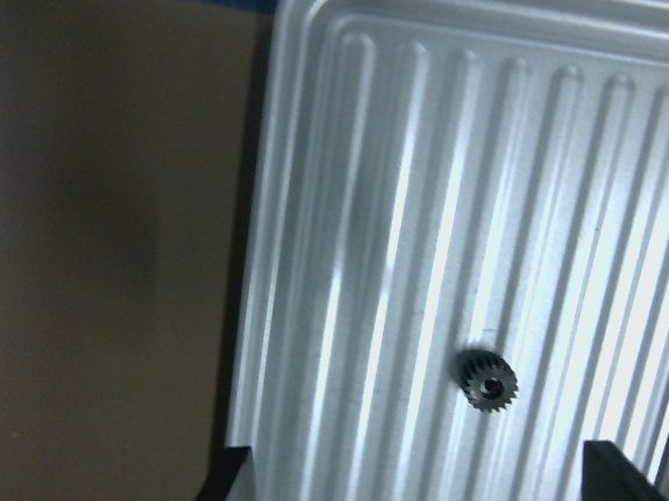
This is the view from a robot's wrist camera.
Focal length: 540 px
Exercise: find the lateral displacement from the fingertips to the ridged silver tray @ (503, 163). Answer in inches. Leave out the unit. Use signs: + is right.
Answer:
+1.5
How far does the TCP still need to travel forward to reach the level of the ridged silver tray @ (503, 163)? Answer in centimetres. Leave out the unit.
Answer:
6.3
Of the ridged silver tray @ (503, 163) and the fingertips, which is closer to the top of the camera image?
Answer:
the ridged silver tray @ (503, 163)
